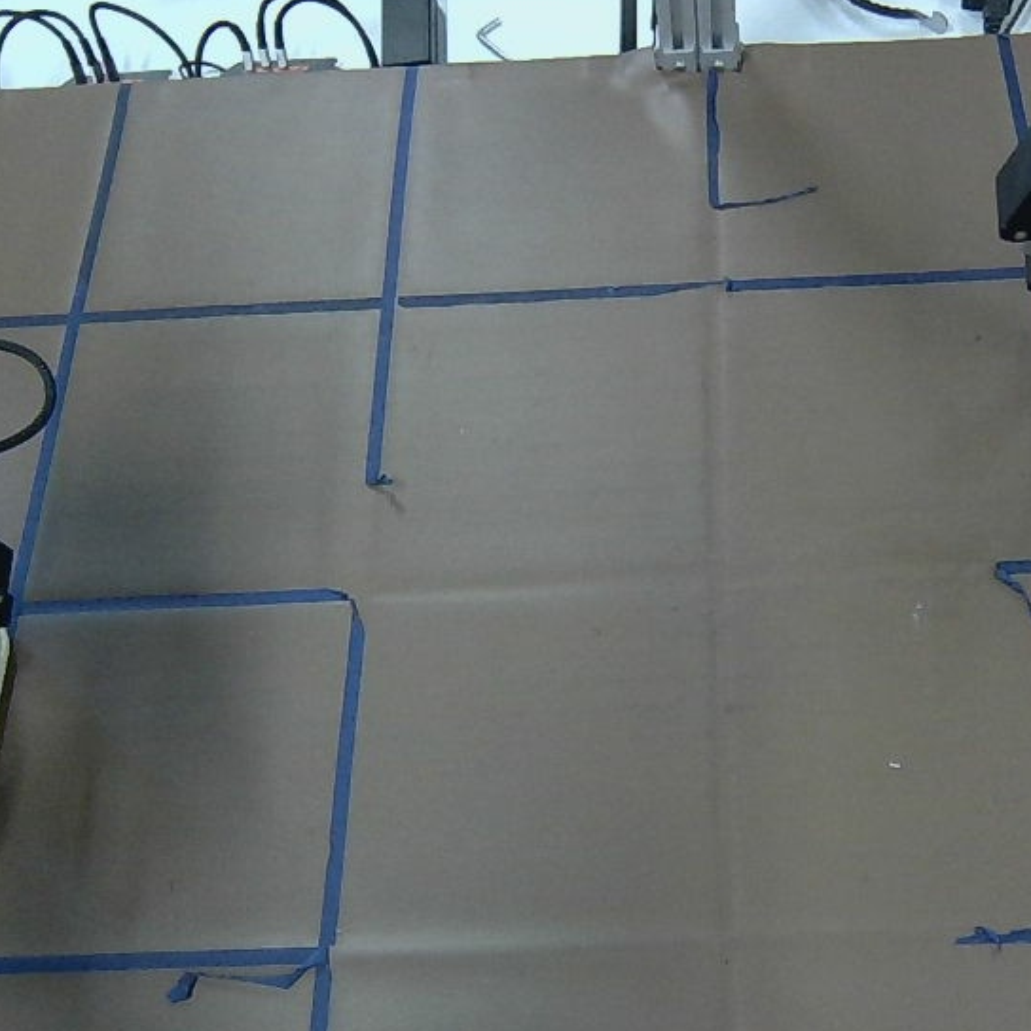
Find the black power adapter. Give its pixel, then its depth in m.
(416, 27), 1.198 m
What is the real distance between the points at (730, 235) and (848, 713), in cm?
38.8
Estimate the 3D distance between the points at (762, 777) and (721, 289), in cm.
37.7
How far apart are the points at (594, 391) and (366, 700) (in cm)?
27.2
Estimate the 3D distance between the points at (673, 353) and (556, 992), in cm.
45.4
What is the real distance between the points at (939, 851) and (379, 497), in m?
0.449
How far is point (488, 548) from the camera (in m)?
0.904
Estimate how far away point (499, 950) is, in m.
0.795
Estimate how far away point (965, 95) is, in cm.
104.0
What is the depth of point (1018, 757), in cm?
82.3
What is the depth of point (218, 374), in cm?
98.3
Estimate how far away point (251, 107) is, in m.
1.088
